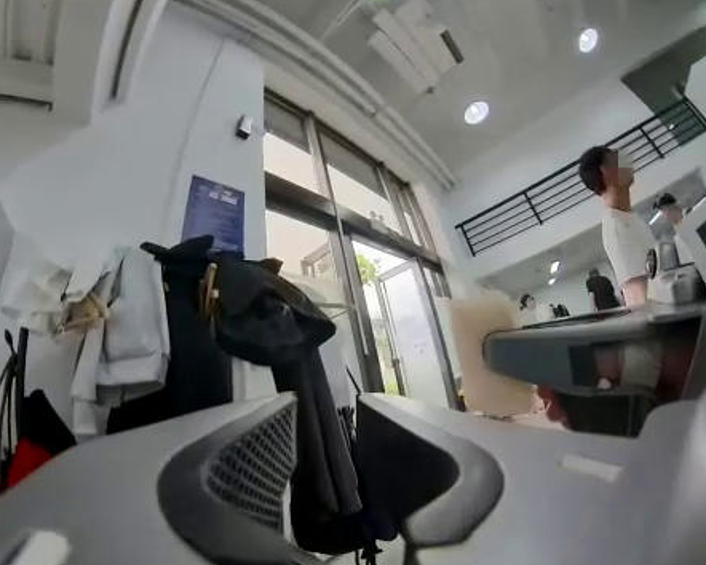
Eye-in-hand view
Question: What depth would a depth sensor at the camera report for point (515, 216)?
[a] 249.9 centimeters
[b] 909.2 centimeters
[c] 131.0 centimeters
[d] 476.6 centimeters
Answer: d

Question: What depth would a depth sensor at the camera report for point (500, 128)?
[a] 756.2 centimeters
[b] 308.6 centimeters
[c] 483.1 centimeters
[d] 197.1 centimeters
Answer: c

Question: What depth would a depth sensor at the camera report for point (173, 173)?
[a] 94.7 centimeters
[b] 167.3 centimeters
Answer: a

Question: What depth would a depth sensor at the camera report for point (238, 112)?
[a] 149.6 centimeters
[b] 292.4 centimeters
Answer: a

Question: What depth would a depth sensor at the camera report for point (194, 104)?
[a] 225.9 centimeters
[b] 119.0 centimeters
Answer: b

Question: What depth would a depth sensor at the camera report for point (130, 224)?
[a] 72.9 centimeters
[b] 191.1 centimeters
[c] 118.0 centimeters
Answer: a

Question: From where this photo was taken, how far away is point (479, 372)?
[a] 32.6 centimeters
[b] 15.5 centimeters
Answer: b

